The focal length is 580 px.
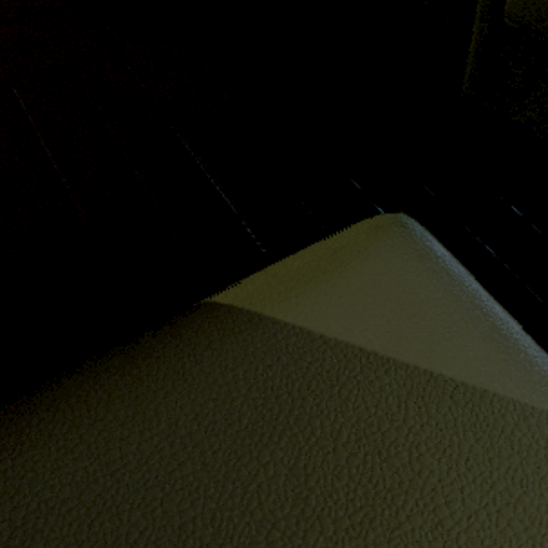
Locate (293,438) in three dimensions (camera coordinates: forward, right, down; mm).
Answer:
(662, 28, 173)

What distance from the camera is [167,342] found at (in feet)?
2.43

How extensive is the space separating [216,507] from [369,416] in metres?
0.18

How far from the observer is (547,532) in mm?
587

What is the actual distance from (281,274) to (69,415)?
280 mm

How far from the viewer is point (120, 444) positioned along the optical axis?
67cm

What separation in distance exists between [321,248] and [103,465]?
354 mm

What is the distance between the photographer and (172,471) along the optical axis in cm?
65

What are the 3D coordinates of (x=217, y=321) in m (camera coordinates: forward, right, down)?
(0.75, -0.06, 0.05)

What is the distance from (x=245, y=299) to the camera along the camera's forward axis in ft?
2.52

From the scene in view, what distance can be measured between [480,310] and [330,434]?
0.83ft

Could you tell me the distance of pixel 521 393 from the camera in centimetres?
67

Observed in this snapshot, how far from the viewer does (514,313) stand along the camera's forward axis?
116 centimetres

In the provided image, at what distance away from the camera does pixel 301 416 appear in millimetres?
675

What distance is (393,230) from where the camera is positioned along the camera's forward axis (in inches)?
32.3

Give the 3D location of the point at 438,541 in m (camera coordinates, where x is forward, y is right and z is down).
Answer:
(0.59, 0.17, 0.26)

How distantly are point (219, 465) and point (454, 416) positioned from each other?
0.85 ft
